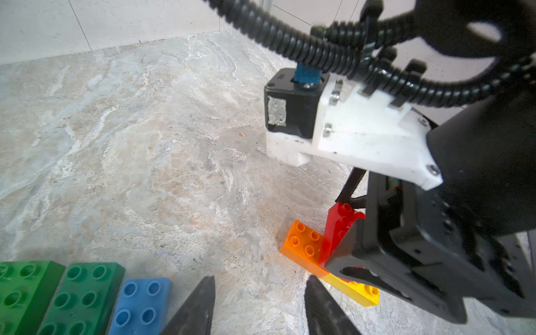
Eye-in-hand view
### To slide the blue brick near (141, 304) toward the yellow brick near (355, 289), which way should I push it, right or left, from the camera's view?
right

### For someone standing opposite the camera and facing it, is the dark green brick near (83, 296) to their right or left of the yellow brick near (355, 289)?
right

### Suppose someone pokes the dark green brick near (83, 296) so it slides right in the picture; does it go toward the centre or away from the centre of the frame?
toward the centre

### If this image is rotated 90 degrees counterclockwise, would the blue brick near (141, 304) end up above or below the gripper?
below

